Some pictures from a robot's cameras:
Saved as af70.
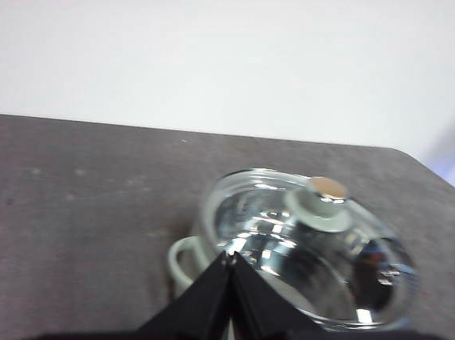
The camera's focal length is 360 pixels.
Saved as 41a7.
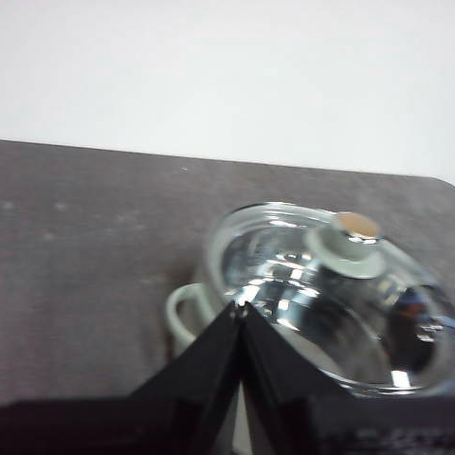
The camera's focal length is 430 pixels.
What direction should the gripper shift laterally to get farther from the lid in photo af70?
Left.

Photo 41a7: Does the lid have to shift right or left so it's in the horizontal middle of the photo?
Left.

